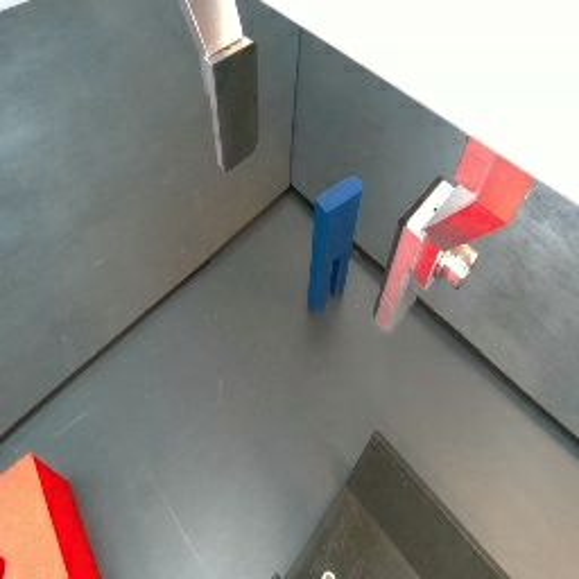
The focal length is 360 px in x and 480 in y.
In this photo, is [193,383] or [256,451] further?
[193,383]

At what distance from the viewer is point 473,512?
10.24 inches

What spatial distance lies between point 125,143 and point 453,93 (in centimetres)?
31.1

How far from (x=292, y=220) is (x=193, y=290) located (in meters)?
0.125

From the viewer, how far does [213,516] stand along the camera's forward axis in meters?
0.259

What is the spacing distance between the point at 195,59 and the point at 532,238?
0.329m

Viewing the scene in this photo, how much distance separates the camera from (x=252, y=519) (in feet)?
0.849

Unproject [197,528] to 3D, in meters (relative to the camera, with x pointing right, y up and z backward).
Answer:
(-0.062, -0.129, -0.256)

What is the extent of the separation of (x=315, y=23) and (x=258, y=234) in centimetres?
30.6

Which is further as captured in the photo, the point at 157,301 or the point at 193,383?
the point at 157,301

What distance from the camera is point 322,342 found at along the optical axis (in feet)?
1.071

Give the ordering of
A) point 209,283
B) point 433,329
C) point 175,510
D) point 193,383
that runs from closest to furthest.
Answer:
point 175,510, point 193,383, point 433,329, point 209,283

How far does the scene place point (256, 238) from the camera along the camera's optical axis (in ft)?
1.263

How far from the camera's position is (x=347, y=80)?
14.90 inches

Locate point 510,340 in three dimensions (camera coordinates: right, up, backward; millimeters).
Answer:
(192, -31, -297)

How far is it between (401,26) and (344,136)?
320 mm

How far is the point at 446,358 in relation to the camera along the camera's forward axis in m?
0.318

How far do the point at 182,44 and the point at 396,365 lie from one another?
0.304m

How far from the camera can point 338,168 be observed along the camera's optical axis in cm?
38.1

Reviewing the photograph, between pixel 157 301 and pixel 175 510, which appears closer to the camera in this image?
pixel 175 510

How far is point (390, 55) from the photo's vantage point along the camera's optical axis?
0.076 metres

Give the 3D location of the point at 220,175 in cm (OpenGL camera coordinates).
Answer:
(-6.4, 9.0, -36.5)

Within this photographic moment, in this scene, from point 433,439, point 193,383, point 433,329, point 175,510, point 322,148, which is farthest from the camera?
point 322,148
